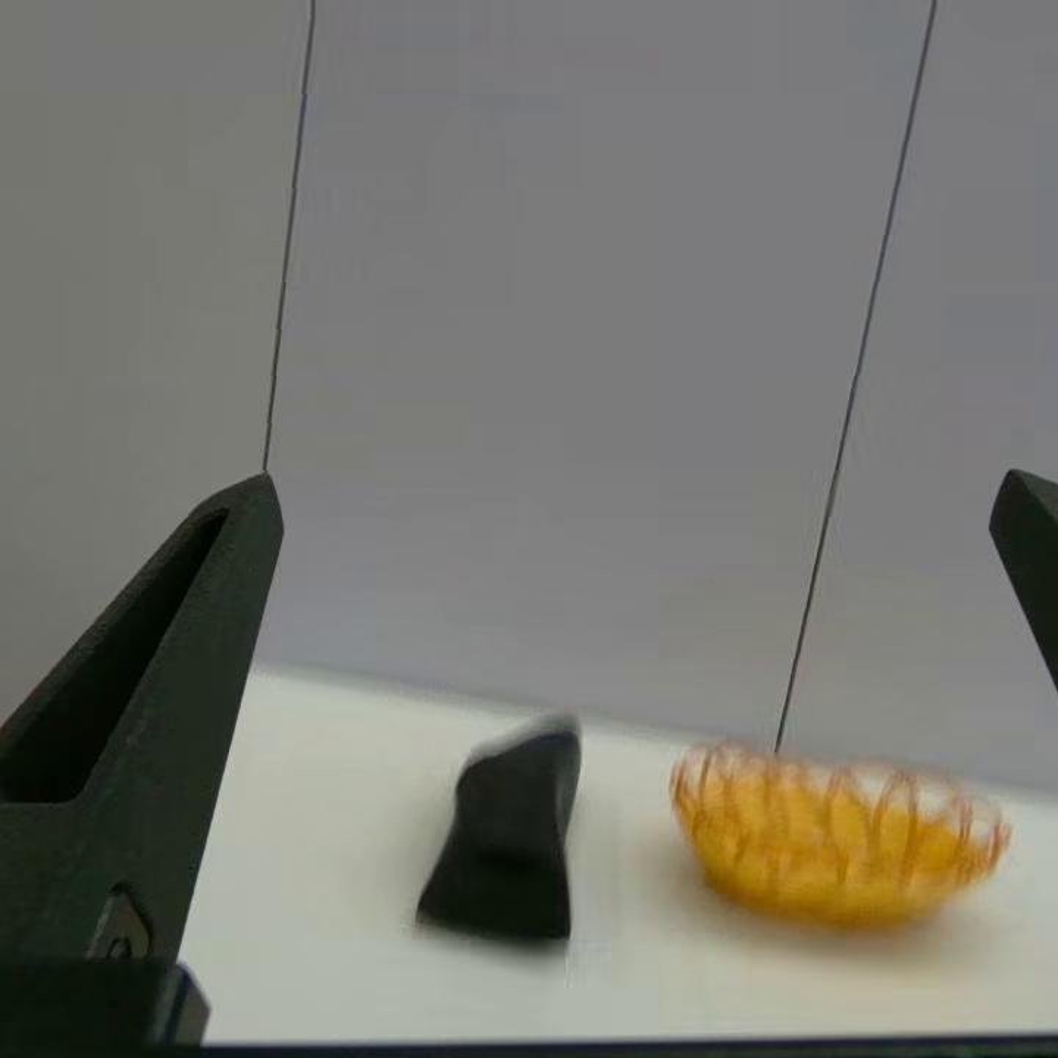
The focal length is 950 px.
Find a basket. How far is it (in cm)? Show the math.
Position in the image: (838, 833)
Edges: (679, 825), (999, 864)
Size in the image = sqrt((999 - 679)^2 + (864 - 825)^2) = 322 px
Real size ≈ 16.6 cm
Depth = focal length * real size / size in the image = 950 * 16.6 / 322 = 49.0 cm
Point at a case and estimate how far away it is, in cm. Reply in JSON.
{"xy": [510, 850], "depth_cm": 44.0}
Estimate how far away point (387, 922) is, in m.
0.433
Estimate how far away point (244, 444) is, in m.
0.684
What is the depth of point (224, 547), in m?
0.101
